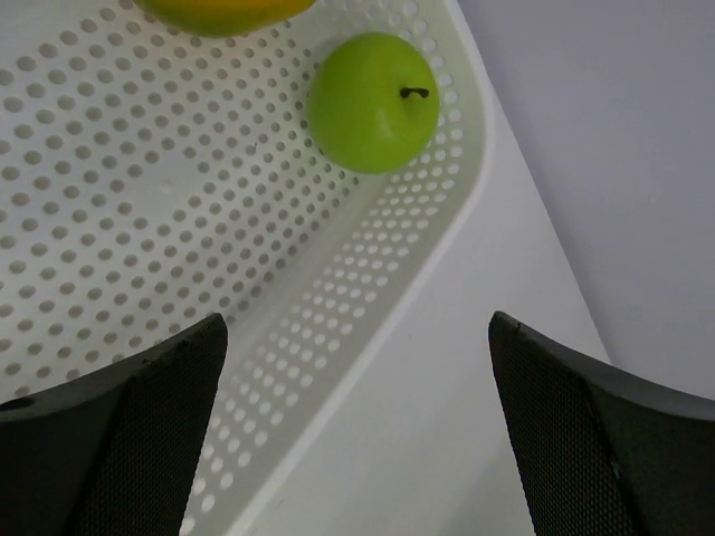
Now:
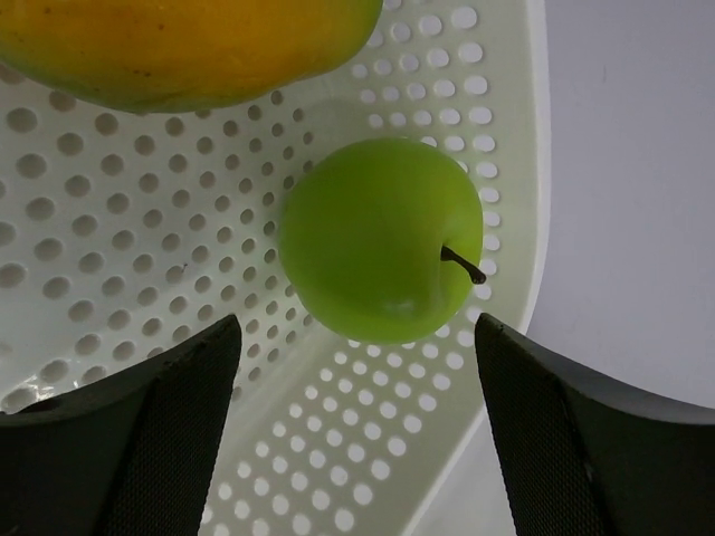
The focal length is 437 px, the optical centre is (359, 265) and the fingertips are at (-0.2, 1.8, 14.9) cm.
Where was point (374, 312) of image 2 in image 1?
[371, 141]
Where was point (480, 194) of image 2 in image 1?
[432, 64]
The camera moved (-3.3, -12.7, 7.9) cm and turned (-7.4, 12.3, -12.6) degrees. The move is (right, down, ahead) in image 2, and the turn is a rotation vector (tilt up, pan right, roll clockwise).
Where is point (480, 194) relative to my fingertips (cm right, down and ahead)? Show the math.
In image 1: (432, 64)
Lens distortion: small
With the camera's turn undone = (432, 64) rotated by (7.4, -12.3, 12.6) degrees = (390, 9)
Shift in y = 9 − 194 = -185 px
Pixels from centre = 9 − 265 = -256 px
Depth = (focal length × move down − pixels from centre × move ahead) / shift = (437 × (-12.7) − (-256) × 7.9) / (-185) = (-5549.9 − (-2022.4)) / (-185) = -3527.5 / (-185) = 19.1 cm
Right of the camera = (x − centre x) × depth / focal length = (480 − 359) × 19.1 / 437 = 5.3 cm
Down from the camera = (y − centre y) × depth / focal length = (194 − 265) × 19.1 / 437 = -3.1 cm
From the fingertips = (right, down, depth) − fingertips = (5.3, -3.1, 19.1) − (-0.2, 1.8, 14.9) = (5.5, -4.9, 4.2) cm
If I closed now, would that point be between the fingertips? no
